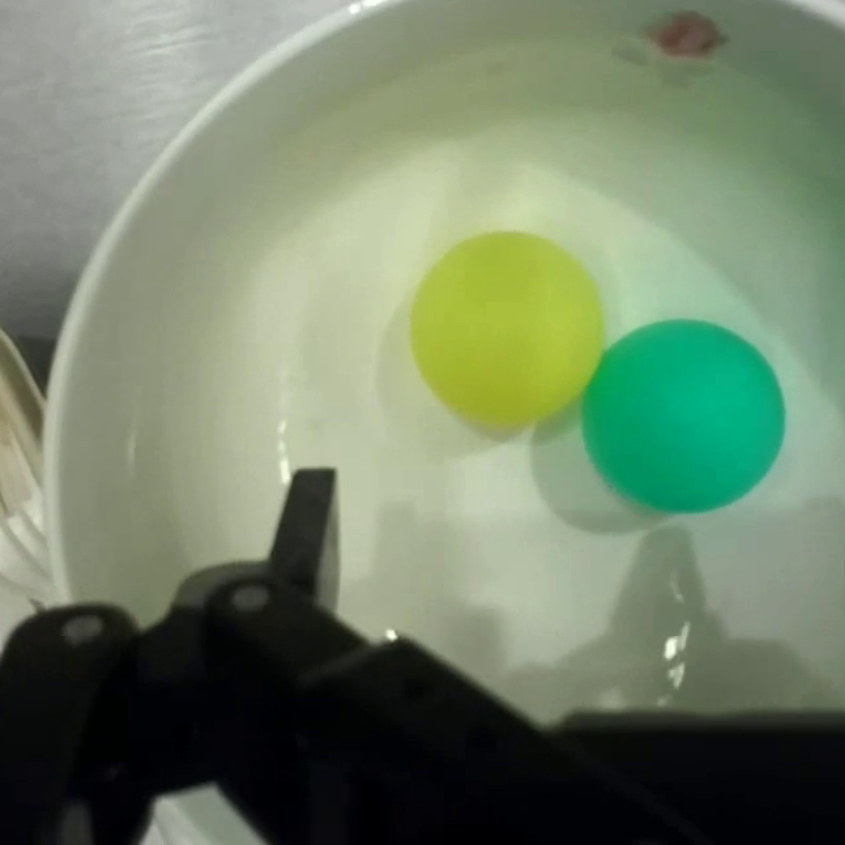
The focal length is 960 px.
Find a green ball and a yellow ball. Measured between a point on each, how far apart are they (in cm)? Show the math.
Green ball: pixel (683, 417), depth ≈ 18.7 cm
Yellow ball: pixel (507, 328), depth ≈ 19.2 cm
Offset across the image ≈ 3.8 cm
Depth offset = 19.2 - 18.7 = 0.5 cm
Distance = √(offset across the image² + depth offset²) = √(3.8² + 0.5²) = 3.8 cm
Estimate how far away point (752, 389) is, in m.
0.187
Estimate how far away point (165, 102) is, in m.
0.224
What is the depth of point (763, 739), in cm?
9.4
